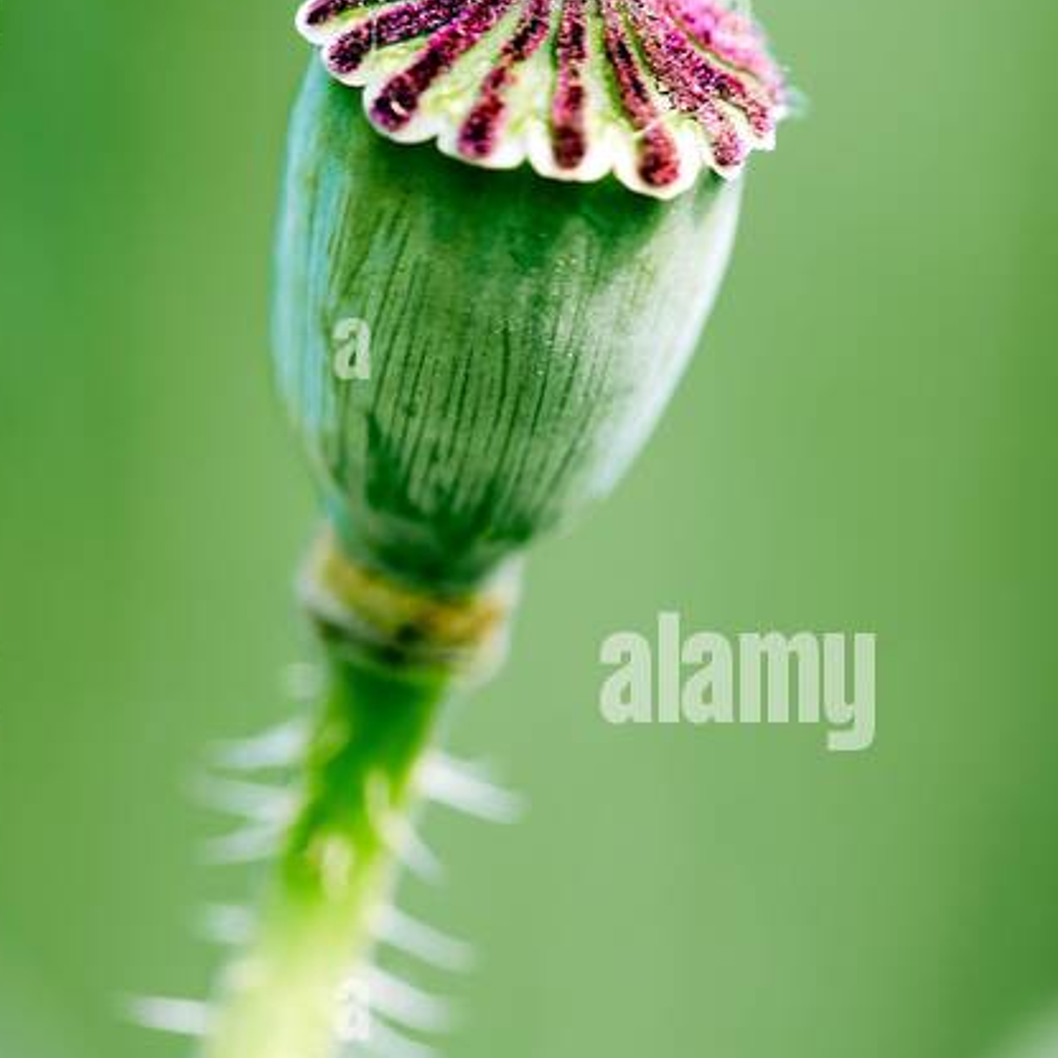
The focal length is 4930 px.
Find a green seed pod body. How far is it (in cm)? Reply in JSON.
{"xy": [471, 336], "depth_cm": 12.4}
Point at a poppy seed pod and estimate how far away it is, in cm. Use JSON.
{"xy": [494, 240], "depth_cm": 12.3}
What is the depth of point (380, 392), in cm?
12.6
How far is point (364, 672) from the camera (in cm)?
13.1
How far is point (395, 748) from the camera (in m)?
0.130
